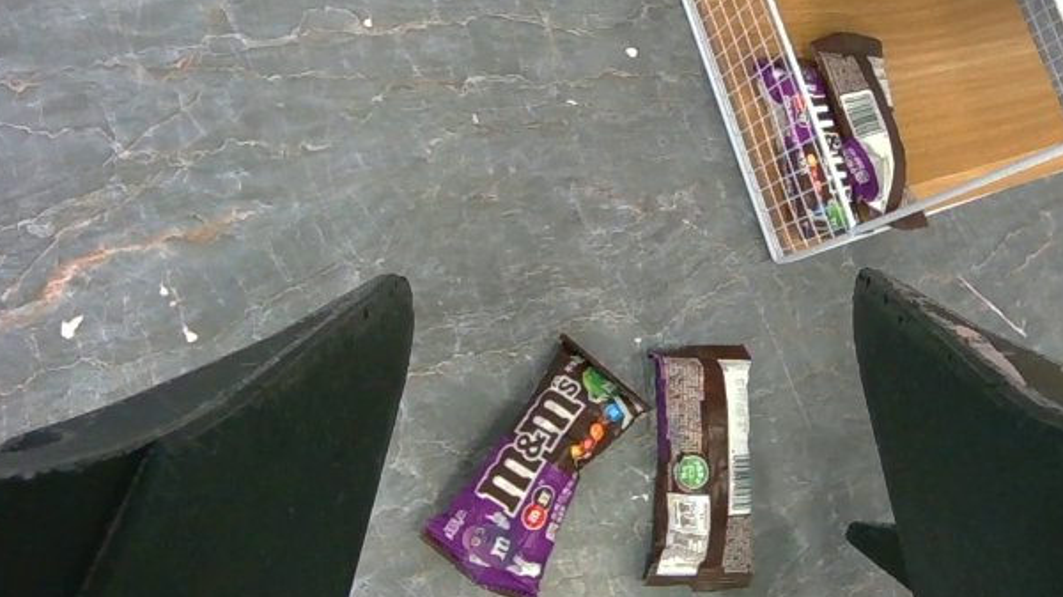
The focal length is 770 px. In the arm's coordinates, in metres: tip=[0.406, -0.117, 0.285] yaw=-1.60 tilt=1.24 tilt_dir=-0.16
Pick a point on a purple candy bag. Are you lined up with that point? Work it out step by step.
Purple candy bag: at (493, 530)
Going straight down, the gripper lands at: (448, 394)
Offset right in the picture: about 0.022 m
Offset up in the picture: about -0.062 m
Picture right, in the arm's axes = (cos(yaw), sin(yaw)) = (cos(-1.60), sin(-1.60)) = (-0.029, -1.000)
Picture up, in the arm's axes = (-sin(yaw), cos(yaw)) = (1.000, -0.029)
Move = offset right * picture right + offset up * picture up = 0.022 * (-0.029, -1.000) + (-0.062) * (1.000, -0.029) = (-0.063, -0.020) m
Goal = tip + move = (0.406, -0.117) + (-0.063, -0.020) = (0.343, -0.137) m
Distance to move = sqrt((-0.063)^2 + (-0.020)^2) = 0.066 m
Lined up (within 0.02 m)? 0.066 >= 0.02, so no
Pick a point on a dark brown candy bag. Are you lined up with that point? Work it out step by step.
Dark brown candy bag: at (702, 493)
Going straight down, the gripper lands at: (448, 394)
Offset right in the picture: about 0.132 m
Offset up in the picture: about -0.048 m
Picture right, in the arm's axes = (cos(yaw), sin(yaw)) = (cos(-1.60), sin(-1.60)) = (-0.029, -1.000)
Picture up, in the arm's axes = (-sin(yaw), cos(yaw)) = (1.000, -0.029)
Move = offset right * picture right + offset up * picture up = 0.132 * (-0.029, -1.000) + (-0.048) * (1.000, -0.029) = (-0.052, -0.131) m
Goal = tip + move = (0.406, -0.117) + (-0.052, -0.131) = (0.354, -0.248) m
Distance to move = sqrt((-0.052)^2 + (-0.131)^2) = 0.141 m
Lined up (within 0.02 m)? 0.141 >= 0.02, so no
